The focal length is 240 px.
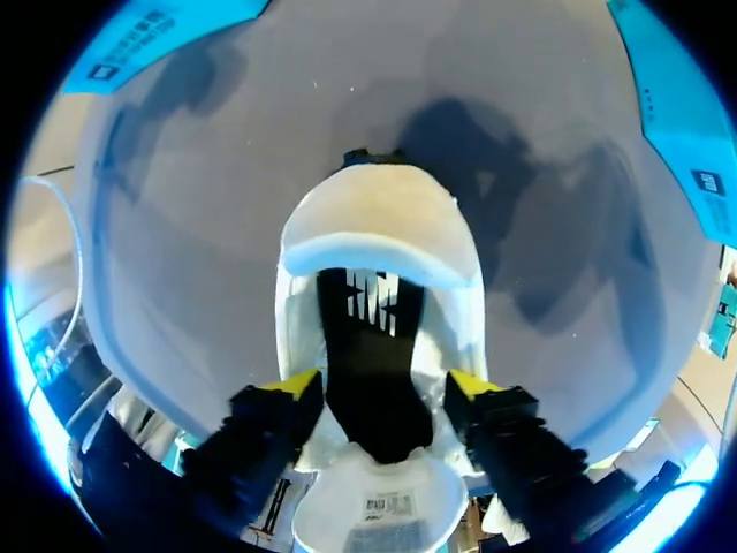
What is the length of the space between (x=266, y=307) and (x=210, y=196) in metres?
0.108

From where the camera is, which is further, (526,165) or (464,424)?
(526,165)

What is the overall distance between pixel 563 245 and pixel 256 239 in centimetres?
24.5

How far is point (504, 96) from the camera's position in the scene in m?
0.122

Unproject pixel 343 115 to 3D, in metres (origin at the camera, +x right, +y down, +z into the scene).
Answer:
(-0.028, -0.114, 0.134)

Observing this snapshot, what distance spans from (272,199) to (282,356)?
0.114 meters

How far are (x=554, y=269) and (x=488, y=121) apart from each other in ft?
0.414

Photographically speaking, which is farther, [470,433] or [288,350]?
[288,350]

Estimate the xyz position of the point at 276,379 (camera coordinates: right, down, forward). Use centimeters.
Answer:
(-10.9, 9.7, 21.3)

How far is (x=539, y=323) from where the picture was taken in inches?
7.16

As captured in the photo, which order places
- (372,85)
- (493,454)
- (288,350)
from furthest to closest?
(372,85), (288,350), (493,454)

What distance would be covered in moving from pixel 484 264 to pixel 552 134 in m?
0.123

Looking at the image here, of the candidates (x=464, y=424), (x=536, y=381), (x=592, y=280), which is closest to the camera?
(x=464, y=424)

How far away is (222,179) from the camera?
0.149m

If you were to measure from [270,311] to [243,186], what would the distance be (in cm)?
10.5

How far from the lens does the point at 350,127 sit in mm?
138

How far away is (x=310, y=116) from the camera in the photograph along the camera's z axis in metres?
0.135

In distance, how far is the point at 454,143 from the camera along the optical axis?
0.455ft

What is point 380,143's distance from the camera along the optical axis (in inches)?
5.56

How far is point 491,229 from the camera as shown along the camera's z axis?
158mm

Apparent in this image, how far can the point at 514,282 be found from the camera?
17.0 cm

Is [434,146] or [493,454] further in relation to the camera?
[434,146]

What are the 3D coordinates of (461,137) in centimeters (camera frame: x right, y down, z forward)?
(5.1, -9.8, 13.7)
